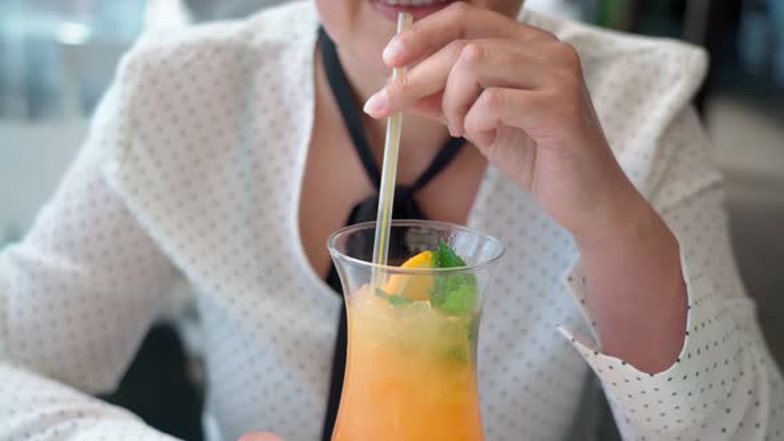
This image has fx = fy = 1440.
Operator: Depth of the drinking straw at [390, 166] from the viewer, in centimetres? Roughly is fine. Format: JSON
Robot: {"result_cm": 66}
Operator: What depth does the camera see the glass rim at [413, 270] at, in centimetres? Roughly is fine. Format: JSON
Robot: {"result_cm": 60}
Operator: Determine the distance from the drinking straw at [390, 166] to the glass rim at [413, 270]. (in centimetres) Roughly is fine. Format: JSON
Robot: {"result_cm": 8}
